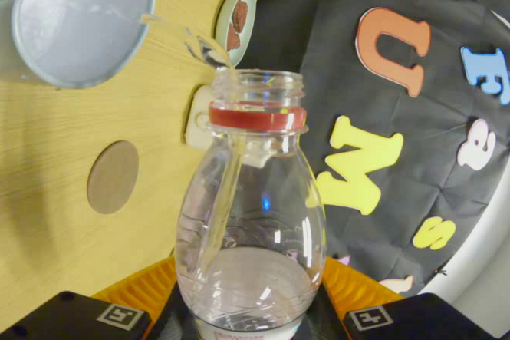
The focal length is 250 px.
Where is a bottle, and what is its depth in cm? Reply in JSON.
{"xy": [252, 219], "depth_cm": 7.9}
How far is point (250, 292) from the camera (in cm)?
7.6
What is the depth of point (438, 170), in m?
0.836
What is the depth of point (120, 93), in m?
0.242
